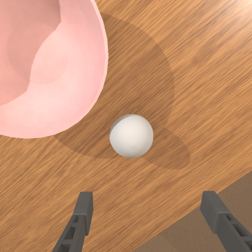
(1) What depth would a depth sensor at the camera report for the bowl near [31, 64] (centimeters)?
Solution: 21.6
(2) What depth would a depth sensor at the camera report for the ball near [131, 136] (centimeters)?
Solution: 19.9
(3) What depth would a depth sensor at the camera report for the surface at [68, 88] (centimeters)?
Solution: 22.2
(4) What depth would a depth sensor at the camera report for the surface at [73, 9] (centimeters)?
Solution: 18.4
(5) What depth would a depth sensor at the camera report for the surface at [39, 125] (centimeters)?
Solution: 20.4
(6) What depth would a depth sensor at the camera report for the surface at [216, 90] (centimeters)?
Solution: 24.2
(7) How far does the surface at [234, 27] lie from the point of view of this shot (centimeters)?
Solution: 21.8
